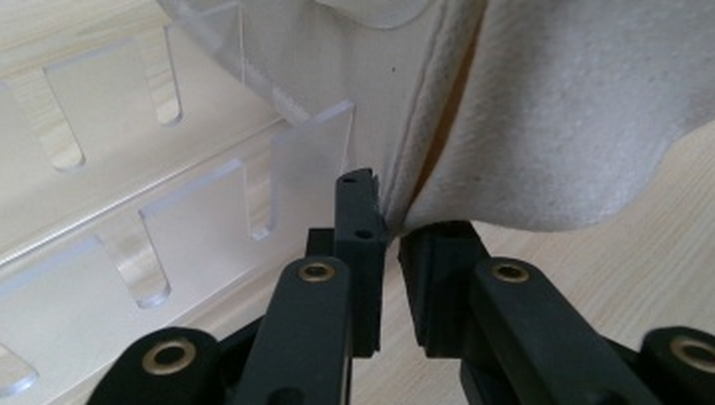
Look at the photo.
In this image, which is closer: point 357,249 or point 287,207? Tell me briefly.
Closer: point 357,249
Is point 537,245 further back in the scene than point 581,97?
Yes.
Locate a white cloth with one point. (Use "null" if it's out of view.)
583,89
